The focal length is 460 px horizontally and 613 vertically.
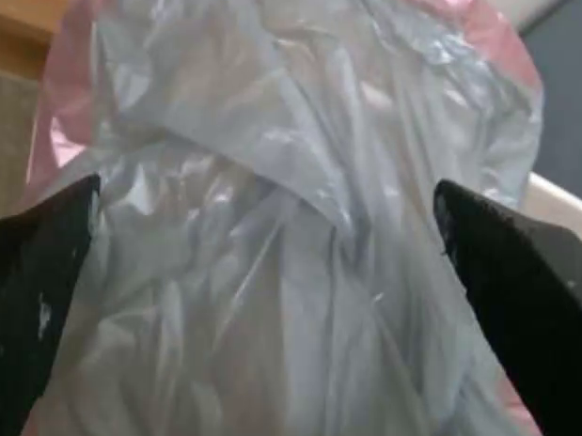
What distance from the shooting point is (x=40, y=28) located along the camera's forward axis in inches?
13.24

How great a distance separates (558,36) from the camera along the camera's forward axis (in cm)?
93.9

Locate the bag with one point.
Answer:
(272, 231)

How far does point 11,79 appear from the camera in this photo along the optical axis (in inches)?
14.71

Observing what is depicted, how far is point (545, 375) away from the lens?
0.096 m
